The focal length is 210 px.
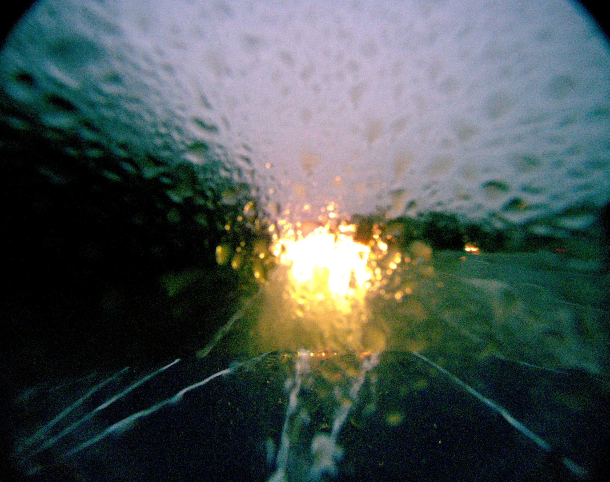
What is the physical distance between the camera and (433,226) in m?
41.1

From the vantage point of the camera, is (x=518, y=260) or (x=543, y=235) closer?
(x=518, y=260)

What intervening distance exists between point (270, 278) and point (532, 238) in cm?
7558

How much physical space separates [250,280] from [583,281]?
12772 millimetres

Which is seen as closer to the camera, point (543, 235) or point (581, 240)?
point (581, 240)

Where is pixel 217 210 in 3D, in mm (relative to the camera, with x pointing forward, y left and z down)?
(17452, 7216, -2671)

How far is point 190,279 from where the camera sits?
10809 mm

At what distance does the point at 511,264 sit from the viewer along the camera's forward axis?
51.8 feet

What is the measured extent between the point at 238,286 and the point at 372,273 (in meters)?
6.39

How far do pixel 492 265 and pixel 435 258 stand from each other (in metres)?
19.2

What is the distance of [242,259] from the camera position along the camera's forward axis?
19859 millimetres

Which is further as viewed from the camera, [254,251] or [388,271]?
[254,251]

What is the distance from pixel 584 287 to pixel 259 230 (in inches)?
1465

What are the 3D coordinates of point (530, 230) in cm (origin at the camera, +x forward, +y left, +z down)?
(5609, -5868, -338)

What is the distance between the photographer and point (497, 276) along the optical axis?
53.7ft

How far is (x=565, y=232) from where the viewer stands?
162 feet

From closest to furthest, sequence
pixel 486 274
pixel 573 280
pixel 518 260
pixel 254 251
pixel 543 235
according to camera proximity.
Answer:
pixel 573 280
pixel 518 260
pixel 486 274
pixel 254 251
pixel 543 235

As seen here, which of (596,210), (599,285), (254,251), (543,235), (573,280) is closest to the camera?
(599,285)

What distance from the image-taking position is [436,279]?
29.6ft

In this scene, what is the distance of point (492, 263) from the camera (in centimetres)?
1655

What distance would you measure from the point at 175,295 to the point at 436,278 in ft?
33.9

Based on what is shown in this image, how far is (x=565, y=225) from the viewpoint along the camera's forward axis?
4537 centimetres

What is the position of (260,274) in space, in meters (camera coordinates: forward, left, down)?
(11.37, 2.45, 1.64)
